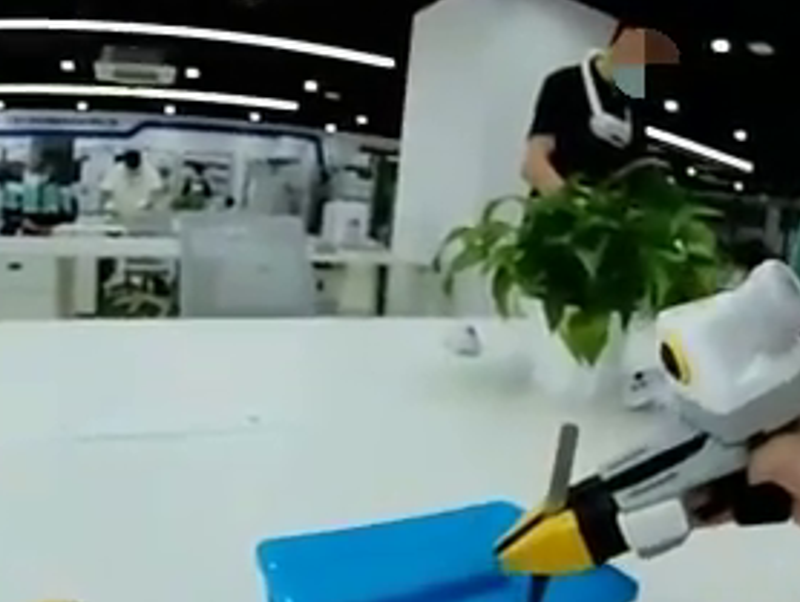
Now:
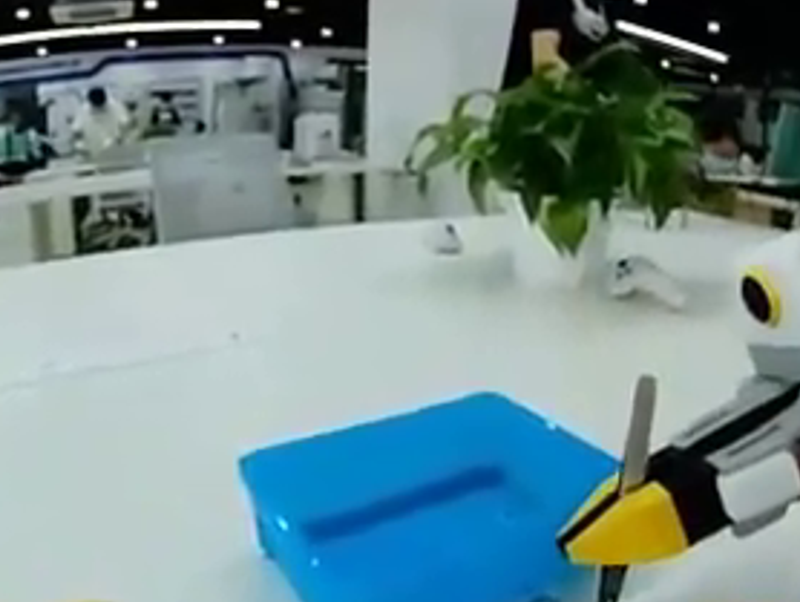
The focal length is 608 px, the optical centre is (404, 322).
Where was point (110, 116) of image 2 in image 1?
[143, 180]
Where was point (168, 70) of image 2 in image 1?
[203, 141]
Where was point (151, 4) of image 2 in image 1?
[192, 73]
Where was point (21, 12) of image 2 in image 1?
[66, 64]
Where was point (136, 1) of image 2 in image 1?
[179, 68]
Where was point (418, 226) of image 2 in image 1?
[440, 325]
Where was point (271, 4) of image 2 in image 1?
[310, 86]
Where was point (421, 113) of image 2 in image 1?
[452, 216]
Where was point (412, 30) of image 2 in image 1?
[445, 125]
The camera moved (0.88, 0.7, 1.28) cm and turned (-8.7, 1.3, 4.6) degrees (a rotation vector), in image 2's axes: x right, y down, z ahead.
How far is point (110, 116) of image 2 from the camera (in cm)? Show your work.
Match in image 1: (143, 180)
Lens distortion: too large to triangulate
Depth ≈ 460.7 cm
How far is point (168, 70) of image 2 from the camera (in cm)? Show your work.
Match in image 1: (203, 141)
Lens distortion: too large to triangulate
Depth ≈ 469.7 cm
